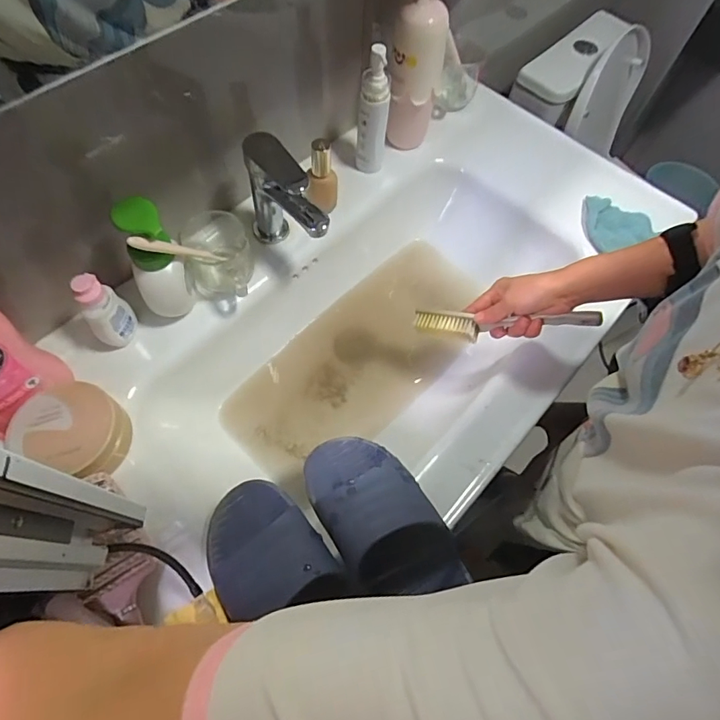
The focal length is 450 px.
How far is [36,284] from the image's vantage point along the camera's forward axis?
1.819 feet

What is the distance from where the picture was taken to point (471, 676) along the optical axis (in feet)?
0.387

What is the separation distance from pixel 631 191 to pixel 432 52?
1.225 feet

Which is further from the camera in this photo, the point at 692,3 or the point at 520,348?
the point at 692,3

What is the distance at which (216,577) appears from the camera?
0.442 metres

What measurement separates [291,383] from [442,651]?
0.562 metres

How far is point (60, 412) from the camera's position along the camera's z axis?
48.0 cm

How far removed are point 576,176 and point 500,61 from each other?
41.3cm

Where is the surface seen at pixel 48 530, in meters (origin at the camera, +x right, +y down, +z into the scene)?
(-0.210, 0.115, 0.307)

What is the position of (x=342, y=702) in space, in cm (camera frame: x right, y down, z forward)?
(-0.5, 9.8, 13.0)

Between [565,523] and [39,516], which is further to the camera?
[565,523]

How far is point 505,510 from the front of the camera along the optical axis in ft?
2.355

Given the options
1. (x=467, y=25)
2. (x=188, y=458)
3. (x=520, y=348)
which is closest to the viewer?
(x=188, y=458)

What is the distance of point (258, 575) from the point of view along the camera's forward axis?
40.3 cm

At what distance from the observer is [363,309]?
760 mm

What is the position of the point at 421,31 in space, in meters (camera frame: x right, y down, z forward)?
(0.080, -0.428, 0.591)

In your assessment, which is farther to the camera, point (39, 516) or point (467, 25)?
point (467, 25)

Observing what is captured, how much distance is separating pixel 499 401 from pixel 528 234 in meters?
0.319

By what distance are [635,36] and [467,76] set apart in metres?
0.535

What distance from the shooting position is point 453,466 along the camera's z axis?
53.0cm

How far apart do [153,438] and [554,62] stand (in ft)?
3.618

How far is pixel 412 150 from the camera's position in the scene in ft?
2.465

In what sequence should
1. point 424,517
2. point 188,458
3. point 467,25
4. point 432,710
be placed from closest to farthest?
1. point 432,710
2. point 424,517
3. point 188,458
4. point 467,25
